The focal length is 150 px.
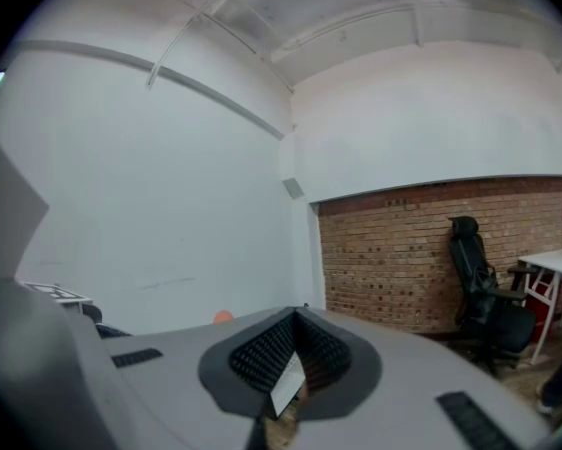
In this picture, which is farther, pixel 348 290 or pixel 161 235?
pixel 348 290

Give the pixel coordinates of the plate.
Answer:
[288,381]

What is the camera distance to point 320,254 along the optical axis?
150.3cm

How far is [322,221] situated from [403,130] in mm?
1132

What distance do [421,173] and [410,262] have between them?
28.79 inches

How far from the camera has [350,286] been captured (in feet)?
4.266

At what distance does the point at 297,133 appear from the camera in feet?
5.029

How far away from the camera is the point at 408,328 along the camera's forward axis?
2.966 ft

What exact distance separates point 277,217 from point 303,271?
572mm

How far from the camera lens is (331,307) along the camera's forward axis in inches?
55.80

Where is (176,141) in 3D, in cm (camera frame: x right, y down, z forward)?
(-59.0, -46.5, 70.8)

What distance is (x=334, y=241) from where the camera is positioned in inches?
56.11

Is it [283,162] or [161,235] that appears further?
[283,162]

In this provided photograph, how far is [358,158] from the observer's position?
114.7 cm

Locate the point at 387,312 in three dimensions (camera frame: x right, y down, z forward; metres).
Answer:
(0.961, 0.804, 1.052)

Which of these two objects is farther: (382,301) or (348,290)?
(348,290)

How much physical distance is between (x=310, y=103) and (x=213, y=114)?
115.0cm

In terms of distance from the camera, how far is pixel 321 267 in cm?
149.1
